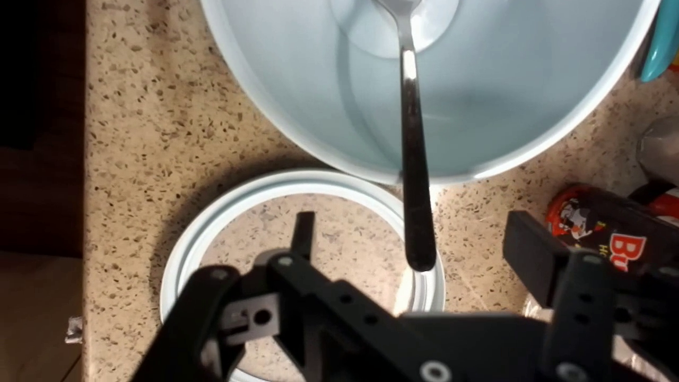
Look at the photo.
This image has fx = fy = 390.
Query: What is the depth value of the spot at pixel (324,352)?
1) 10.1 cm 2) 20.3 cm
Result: 1) 10.1 cm
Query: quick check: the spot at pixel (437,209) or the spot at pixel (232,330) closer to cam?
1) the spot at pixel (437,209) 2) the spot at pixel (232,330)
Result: 2) the spot at pixel (232,330)
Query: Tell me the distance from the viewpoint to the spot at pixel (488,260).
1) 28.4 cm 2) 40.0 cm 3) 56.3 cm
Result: 1) 28.4 cm
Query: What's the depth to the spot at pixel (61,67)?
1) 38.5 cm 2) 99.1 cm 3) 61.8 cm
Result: 2) 99.1 cm
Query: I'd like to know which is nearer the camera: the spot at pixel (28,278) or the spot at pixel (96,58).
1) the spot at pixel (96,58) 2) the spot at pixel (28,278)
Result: 1) the spot at pixel (96,58)
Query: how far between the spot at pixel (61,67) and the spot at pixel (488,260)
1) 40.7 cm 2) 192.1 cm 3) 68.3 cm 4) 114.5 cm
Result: 4) 114.5 cm
